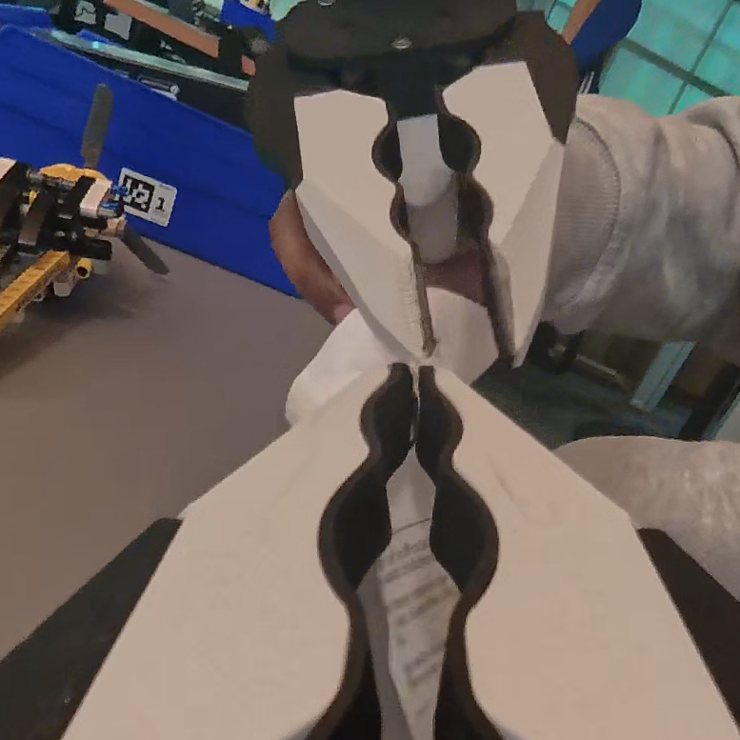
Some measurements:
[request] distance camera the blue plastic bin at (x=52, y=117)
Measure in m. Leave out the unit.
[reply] 0.573
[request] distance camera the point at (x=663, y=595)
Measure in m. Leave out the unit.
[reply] 0.081
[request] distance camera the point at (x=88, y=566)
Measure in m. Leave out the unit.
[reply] 0.253
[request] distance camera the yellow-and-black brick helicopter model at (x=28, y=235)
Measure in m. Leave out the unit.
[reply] 0.366
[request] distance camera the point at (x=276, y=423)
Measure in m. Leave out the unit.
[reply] 0.413
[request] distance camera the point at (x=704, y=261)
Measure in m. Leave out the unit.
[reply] 0.384
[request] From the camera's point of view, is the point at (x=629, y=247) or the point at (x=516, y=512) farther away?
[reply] point at (x=629, y=247)
